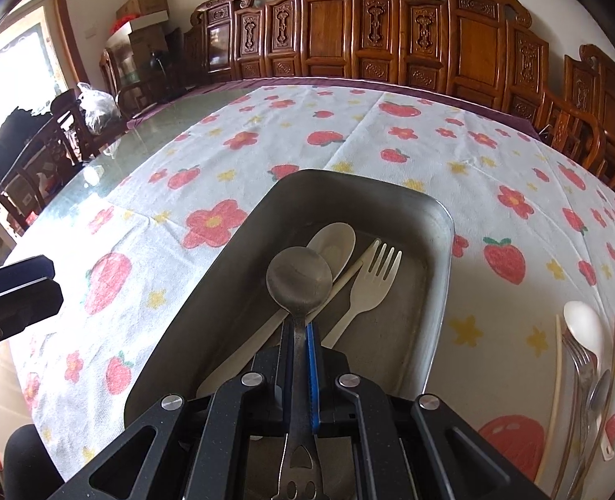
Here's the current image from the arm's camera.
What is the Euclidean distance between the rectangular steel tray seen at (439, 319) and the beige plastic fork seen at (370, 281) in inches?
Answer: about 2.6 inches
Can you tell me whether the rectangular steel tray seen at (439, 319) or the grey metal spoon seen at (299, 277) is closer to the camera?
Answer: the rectangular steel tray
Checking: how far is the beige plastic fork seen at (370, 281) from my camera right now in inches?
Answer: about 6.6 inches
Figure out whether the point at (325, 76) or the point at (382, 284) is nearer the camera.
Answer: the point at (382, 284)
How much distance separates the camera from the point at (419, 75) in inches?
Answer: about 33.9 inches
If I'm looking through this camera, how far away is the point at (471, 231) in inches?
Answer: about 8.0 inches
